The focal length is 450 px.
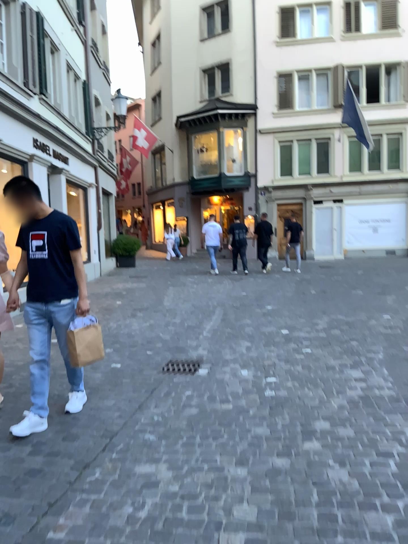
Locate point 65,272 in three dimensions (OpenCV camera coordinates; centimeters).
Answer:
(-95, 4, 316)

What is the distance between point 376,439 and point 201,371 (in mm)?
1892

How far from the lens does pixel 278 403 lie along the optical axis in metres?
3.37

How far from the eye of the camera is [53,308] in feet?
10.5

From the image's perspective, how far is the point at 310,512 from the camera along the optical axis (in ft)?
6.70

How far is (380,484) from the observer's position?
7.41ft

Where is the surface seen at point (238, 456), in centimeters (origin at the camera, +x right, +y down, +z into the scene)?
(20, 109, 261)

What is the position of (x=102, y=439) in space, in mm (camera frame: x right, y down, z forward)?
(-648, 1114, 2914)

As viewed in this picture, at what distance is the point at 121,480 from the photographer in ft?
7.96

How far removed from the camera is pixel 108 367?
4465mm

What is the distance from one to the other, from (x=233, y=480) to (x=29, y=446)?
51.7 inches

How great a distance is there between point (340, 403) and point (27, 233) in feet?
8.31

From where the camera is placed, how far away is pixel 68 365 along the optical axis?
125 inches

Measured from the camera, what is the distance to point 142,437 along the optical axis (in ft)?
9.62

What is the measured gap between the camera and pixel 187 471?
8.12 ft

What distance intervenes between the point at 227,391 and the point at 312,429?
95 cm
